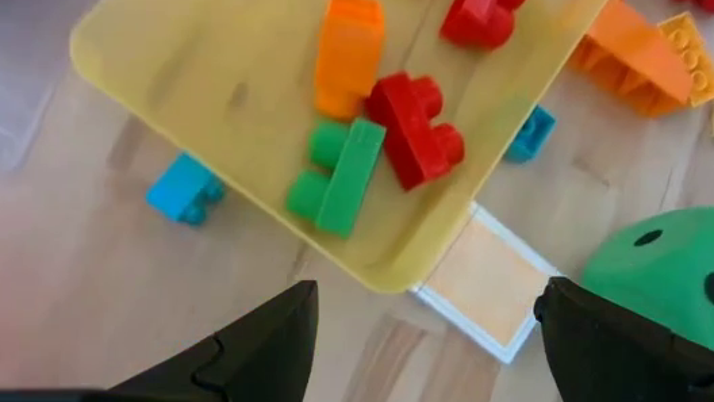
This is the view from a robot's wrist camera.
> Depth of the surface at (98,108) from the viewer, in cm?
25.7
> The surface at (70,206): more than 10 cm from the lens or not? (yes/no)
yes
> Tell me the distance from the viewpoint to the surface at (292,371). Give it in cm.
8.6
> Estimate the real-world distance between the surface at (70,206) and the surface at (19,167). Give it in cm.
3.3
